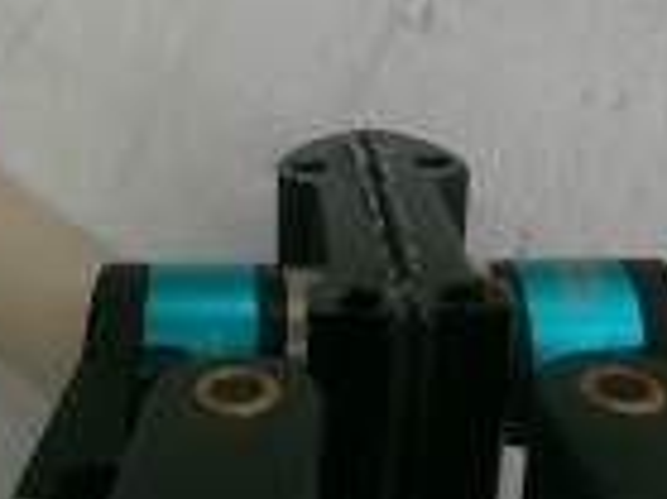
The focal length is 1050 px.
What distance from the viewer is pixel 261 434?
0.06m

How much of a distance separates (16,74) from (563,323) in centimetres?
7.3

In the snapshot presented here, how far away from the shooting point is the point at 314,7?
0.12 meters

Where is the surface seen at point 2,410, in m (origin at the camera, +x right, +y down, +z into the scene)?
(-0.034, 0.016, 0.104)

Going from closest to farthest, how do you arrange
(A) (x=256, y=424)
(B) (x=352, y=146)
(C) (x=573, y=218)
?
(A) (x=256, y=424), (B) (x=352, y=146), (C) (x=573, y=218)

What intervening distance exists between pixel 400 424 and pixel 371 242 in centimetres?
1.5

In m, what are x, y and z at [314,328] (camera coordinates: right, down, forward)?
(-0.001, 0.005, 0.072)

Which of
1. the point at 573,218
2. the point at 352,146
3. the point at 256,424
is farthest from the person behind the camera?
the point at 573,218

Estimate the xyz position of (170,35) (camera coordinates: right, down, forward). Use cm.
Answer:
(-2.0, -2.6, 12.2)

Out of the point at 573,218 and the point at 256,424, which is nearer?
the point at 256,424

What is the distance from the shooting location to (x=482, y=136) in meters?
0.12

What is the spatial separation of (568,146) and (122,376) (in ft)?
0.22

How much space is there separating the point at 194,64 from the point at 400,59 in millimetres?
24

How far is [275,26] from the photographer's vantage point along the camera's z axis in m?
0.12

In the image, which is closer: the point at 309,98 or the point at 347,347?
the point at 347,347

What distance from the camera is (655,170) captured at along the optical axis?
121mm

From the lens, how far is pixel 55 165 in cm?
11.6

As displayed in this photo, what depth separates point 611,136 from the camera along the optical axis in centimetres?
12.2

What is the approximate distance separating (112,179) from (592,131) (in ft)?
0.18

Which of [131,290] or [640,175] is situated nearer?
[131,290]

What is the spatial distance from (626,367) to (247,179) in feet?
0.19

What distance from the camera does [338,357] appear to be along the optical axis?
2.85 inches

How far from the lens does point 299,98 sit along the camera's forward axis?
121 millimetres
